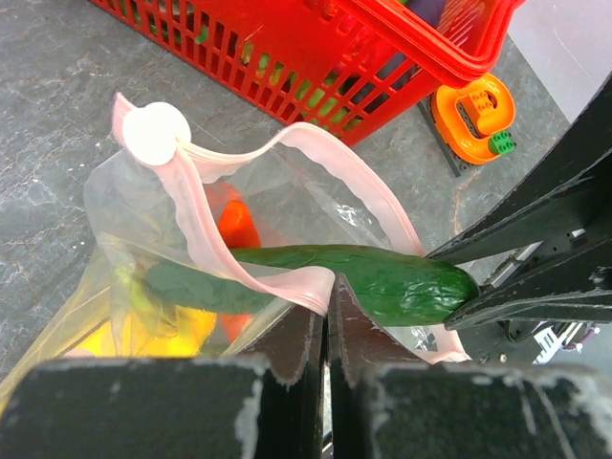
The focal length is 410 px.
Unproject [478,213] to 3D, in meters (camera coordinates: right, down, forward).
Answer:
(0.237, -0.022, 0.551)

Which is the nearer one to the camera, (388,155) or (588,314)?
(588,314)

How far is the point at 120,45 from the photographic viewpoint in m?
0.455

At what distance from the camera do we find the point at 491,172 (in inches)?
22.79

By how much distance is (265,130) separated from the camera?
483 millimetres

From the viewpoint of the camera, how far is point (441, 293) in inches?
7.31

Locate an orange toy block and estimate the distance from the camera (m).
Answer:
[480,115], 0.559 m

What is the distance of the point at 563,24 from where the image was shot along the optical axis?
0.633m

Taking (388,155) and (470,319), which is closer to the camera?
(470,319)

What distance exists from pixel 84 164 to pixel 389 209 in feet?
1.104

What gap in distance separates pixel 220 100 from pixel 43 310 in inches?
10.73

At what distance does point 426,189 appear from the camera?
0.534 meters

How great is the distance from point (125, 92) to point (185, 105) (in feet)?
0.195

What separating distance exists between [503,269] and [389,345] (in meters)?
0.522

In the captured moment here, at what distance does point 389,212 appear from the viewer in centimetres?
20.0

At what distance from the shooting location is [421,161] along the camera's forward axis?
0.543 meters

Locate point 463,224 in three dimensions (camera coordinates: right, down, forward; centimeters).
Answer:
(21.0, -0.7, 53.9)

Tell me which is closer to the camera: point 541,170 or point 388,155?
point 541,170

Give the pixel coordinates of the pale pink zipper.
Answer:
(198, 220)
